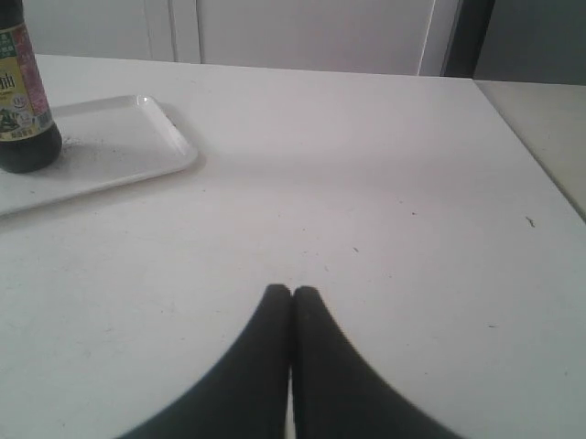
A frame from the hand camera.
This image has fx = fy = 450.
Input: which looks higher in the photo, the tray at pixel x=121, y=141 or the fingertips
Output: The tray at pixel x=121, y=141.
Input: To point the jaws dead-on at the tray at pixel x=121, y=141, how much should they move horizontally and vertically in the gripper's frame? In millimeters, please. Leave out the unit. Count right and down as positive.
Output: [-182, 41]
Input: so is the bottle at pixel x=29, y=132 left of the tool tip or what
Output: Yes.
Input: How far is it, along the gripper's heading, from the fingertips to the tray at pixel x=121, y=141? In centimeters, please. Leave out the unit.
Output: 39.1
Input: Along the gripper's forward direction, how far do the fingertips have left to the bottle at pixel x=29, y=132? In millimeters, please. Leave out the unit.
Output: 318
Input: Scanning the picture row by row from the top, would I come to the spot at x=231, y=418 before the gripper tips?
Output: No.
